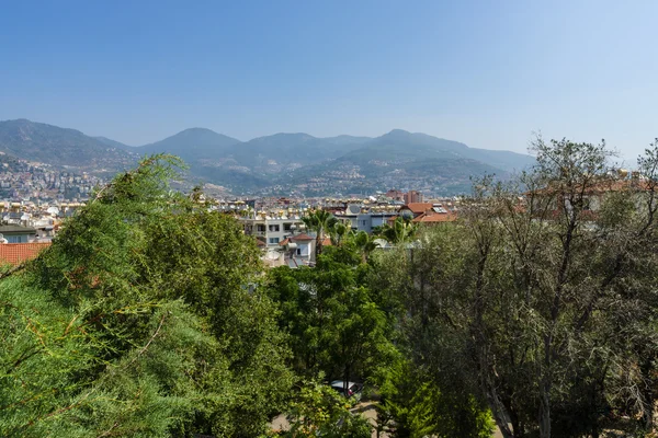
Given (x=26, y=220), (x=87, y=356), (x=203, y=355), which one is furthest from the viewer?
(x=26, y=220)

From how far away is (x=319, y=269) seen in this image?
1972 centimetres

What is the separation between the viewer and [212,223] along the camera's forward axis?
11672 millimetres

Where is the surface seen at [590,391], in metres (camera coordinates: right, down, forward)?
(6.37, 4.20, 10.67)

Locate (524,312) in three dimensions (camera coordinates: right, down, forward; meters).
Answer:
(4.14, 1.98, 9.27)

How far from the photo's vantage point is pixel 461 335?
10461 mm

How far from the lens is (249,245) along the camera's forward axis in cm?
1259

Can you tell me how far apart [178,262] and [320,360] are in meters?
9.19

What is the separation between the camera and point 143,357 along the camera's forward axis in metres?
3.94

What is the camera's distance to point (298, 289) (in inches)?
747

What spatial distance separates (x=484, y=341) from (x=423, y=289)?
3.44 m

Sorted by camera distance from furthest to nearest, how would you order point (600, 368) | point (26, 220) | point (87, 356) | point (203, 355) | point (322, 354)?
1. point (26, 220)
2. point (322, 354)
3. point (600, 368)
4. point (203, 355)
5. point (87, 356)

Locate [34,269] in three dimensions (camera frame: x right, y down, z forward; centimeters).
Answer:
(-258, 45, 384)

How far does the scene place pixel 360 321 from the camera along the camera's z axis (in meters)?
17.1

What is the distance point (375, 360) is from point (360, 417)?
11225 millimetres

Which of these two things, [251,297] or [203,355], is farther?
[251,297]

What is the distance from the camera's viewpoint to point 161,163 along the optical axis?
184 inches

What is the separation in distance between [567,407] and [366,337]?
7782mm

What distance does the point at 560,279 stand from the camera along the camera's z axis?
924 centimetres

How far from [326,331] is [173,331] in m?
13.3

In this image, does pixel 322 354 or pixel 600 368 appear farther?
pixel 322 354

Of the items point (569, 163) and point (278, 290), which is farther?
point (278, 290)

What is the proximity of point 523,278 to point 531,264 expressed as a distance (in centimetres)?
78
